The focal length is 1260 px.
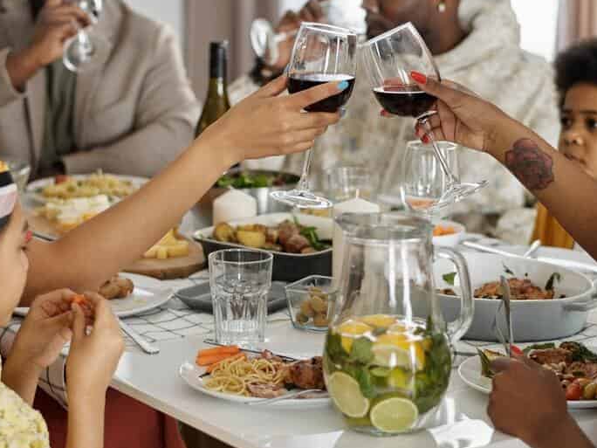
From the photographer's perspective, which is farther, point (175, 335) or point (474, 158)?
point (474, 158)

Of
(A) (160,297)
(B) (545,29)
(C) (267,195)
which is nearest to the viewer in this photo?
(A) (160,297)

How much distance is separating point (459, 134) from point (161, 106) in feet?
5.93

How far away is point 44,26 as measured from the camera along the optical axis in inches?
123

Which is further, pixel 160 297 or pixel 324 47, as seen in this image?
pixel 160 297

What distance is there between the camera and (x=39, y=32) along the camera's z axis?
124 inches

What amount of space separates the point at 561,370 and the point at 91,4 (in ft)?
6.55

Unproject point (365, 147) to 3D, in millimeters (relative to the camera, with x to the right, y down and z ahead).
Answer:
(184, -212, 3463)

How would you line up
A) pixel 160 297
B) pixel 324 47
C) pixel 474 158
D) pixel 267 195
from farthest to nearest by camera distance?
1. pixel 474 158
2. pixel 267 195
3. pixel 160 297
4. pixel 324 47

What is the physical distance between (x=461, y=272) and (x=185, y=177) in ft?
1.44

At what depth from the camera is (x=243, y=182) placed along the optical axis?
8.77ft

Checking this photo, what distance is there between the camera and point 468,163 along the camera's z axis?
3233 millimetres

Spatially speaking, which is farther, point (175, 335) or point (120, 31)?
point (120, 31)

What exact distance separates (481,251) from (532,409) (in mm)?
934

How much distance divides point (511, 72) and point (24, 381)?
2063 mm

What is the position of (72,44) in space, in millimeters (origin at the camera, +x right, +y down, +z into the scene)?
(-552, -438, 3094)

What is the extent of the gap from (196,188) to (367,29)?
71.0 inches

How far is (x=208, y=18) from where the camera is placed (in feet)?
18.7

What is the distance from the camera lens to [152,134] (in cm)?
335

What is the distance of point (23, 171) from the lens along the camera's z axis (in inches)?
108

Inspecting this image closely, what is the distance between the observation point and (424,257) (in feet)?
4.37

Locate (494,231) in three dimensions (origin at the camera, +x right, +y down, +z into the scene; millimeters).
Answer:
(472, 19, 3011)

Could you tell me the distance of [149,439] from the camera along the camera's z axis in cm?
202
